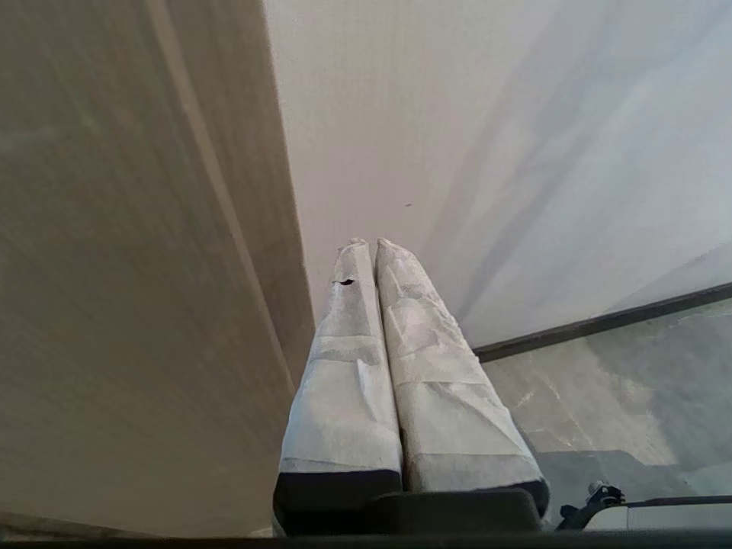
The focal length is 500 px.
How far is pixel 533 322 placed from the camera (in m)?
0.748

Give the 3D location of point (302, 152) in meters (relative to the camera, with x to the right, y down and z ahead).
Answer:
(-0.042, -0.078, 0.322)

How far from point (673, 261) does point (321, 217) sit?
1.744 ft

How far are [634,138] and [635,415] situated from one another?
505 mm

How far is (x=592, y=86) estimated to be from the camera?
352mm

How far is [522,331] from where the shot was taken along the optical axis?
772 millimetres

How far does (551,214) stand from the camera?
485mm

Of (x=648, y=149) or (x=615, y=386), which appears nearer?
(x=648, y=149)

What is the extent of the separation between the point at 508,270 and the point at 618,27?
288 mm

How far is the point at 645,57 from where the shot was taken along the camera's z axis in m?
0.342

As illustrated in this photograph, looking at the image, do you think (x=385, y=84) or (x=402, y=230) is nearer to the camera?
(x=385, y=84)

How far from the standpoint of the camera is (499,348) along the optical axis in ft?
2.629

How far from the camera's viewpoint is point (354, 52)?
0.891 feet

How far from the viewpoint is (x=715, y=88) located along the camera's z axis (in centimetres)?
39.3

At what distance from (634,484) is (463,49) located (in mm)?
674

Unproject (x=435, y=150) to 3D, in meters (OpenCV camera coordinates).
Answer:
(0.048, -0.088, 0.359)

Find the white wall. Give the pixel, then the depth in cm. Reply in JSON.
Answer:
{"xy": [489, 115], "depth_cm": 34.6}

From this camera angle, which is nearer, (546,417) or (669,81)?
(669,81)
